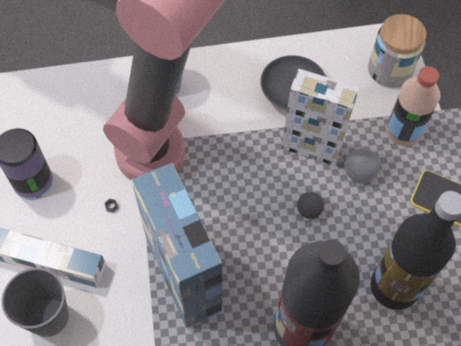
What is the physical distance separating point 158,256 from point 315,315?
0.275 meters

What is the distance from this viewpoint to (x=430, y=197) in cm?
113.9

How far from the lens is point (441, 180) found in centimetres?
115.4

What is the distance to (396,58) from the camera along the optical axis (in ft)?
3.836

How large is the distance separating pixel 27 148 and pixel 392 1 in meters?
1.535

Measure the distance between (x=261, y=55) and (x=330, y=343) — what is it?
20.94 inches

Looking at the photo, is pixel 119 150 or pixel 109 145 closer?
pixel 119 150

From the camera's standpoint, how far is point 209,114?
1218 millimetres

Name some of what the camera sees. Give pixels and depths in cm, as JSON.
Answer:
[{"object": "ball", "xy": [310, 205], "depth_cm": 109.4}, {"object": "cup", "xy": [36, 302], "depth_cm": 105.3}]

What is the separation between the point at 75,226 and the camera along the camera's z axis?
1.118 m

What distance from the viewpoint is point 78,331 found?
1.041m

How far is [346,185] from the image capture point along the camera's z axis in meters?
1.157

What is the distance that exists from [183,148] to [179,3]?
436 mm

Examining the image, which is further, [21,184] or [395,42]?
[395,42]

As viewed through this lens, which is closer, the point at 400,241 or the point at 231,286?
the point at 400,241

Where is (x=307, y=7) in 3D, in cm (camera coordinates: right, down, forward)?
(24.2, -52.2, 222.1)

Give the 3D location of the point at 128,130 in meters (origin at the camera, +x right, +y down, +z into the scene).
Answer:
(-0.149, -0.063, 1.026)

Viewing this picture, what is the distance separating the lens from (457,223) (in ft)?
3.673
